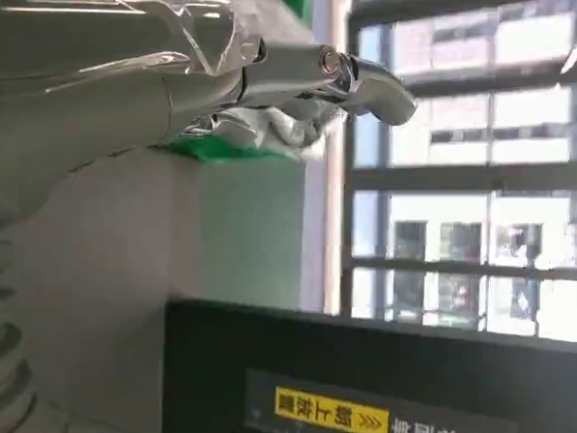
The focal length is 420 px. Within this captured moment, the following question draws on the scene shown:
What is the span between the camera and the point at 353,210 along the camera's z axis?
6.576 ft

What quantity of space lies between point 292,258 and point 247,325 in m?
0.318

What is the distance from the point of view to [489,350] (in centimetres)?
25.1

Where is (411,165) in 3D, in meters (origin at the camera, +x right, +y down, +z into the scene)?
(0.565, -0.233, 1.877)

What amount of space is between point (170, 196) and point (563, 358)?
327mm

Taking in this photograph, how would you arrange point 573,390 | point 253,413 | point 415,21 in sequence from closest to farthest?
point 573,390 → point 253,413 → point 415,21

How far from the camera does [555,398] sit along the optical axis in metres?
0.233

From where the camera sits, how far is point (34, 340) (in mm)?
267

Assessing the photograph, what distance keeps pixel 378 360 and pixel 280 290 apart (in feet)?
1.098

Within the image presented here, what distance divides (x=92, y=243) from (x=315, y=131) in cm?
18.0

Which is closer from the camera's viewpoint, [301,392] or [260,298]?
[301,392]

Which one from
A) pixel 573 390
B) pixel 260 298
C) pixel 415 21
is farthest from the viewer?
pixel 415 21

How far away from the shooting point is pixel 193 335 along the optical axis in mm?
353

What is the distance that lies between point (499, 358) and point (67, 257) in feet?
0.951

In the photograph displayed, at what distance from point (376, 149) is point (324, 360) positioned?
1.748m

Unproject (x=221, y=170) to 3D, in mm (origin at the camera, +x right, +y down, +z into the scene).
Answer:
(-73, -51, 464)

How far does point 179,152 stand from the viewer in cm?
39.7

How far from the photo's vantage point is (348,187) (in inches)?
78.88

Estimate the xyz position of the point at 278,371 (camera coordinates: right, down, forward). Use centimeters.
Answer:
(-0.7, 11.7, 31.1)

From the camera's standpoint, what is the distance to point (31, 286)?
0.870 feet

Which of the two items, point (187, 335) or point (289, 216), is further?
point (289, 216)

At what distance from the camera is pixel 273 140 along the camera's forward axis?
0.296 m
